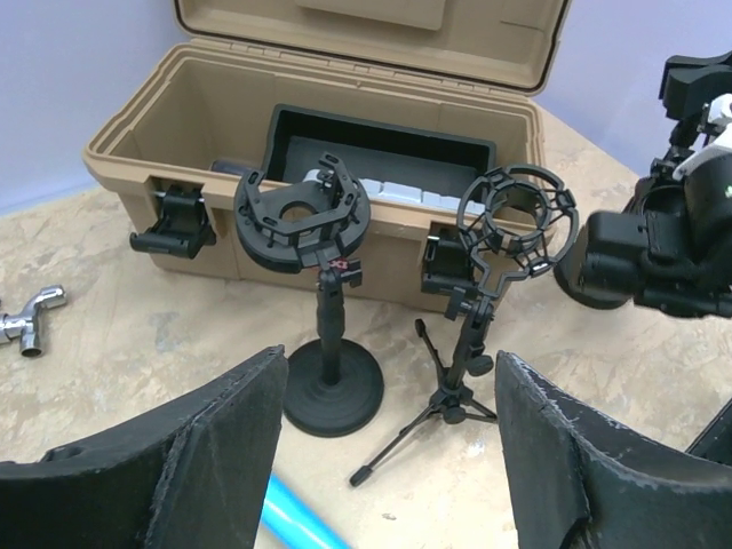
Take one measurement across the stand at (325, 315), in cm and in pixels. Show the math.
True span ≈ 24.4 cm
Edges: (296, 184), (351, 432)
Span in pixels = √((351 - 296)² + (432 - 184)²) = 254 px
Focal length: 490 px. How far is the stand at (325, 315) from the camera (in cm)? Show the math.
Depth = focal length · true span / span in pixels = 490 · 24.4 / 254 = 47.1 cm
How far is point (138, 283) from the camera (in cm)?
56.6
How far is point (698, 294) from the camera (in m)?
0.38
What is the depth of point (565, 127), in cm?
90.4
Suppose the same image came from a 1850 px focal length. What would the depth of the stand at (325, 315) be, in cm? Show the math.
Depth = focal length · true span / span in pixels = 1850 · 24.4 / 254 = 177.7 cm
